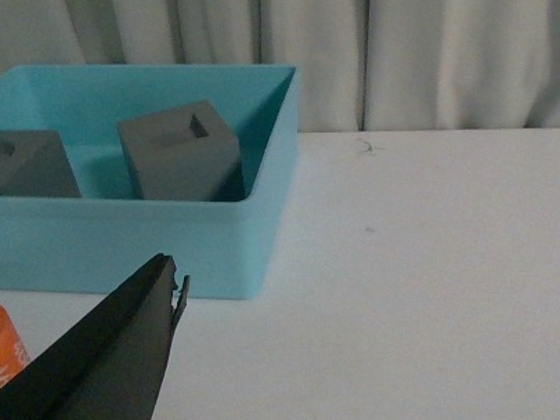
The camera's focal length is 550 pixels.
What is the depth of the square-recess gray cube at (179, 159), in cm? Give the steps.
Physical size ≈ 9.3 cm
Endpoints: (130, 172), (237, 146)
Size in the image = sqrt((237 - 130)^2 + (172 - 146)^2) = 110 px
Depth = focal length * physical size / size in the image = 550 * 9.3 / 110 = 46.5 cm
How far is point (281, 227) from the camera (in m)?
0.518
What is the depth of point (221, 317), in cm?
43.0
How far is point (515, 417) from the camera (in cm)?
35.4
